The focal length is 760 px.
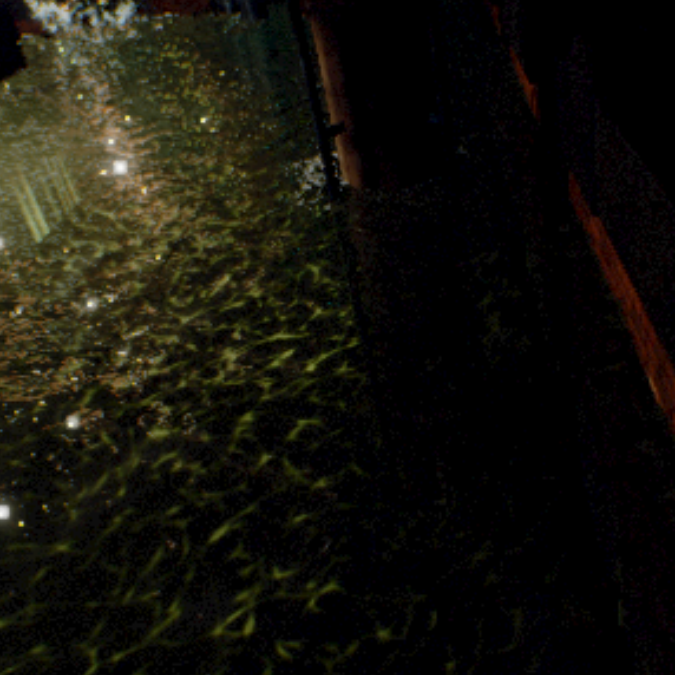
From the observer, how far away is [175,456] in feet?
36.6

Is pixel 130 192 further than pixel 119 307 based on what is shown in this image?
Yes

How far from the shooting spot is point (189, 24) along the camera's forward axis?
68.8 ft

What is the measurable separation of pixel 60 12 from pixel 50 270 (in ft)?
29.0

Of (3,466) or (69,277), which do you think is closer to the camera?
(3,466)

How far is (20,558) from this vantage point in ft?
32.4

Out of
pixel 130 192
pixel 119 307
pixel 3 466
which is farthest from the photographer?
pixel 130 192

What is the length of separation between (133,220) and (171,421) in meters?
8.30

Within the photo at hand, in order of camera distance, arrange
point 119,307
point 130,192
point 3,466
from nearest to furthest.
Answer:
point 3,466 → point 119,307 → point 130,192

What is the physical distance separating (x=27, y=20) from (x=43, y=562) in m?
16.8

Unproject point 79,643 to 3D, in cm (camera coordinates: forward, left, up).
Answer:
(860, 273, -332)

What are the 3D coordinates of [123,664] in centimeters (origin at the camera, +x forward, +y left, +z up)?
(809, 214, -337)

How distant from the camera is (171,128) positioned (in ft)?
73.9

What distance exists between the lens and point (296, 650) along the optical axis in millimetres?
7707

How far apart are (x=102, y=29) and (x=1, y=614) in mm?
16490

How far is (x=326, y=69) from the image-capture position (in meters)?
6.65

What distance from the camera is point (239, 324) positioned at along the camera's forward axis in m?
14.3

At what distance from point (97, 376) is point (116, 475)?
271 centimetres

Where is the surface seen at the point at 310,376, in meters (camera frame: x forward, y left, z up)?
(11.98, 0.35, -0.62)

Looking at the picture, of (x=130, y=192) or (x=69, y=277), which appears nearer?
(x=69, y=277)

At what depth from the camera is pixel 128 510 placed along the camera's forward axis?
10.4 meters

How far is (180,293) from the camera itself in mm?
15702

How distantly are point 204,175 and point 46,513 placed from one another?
12.8 metres
